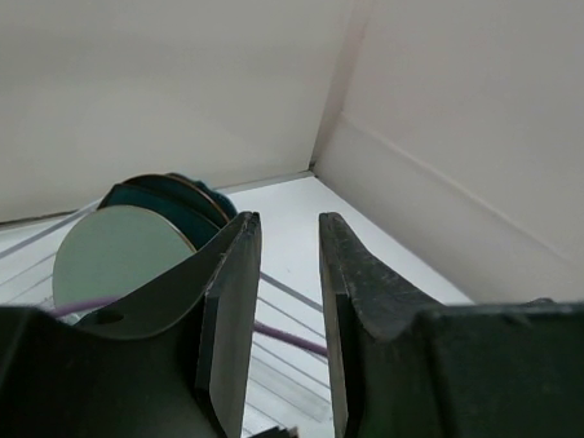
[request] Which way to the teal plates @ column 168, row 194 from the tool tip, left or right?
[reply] Left
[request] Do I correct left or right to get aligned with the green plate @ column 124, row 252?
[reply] Left
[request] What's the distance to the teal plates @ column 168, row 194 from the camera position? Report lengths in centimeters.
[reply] 54.1 cm
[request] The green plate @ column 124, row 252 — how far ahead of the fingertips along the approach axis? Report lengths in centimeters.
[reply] 18.1 cm
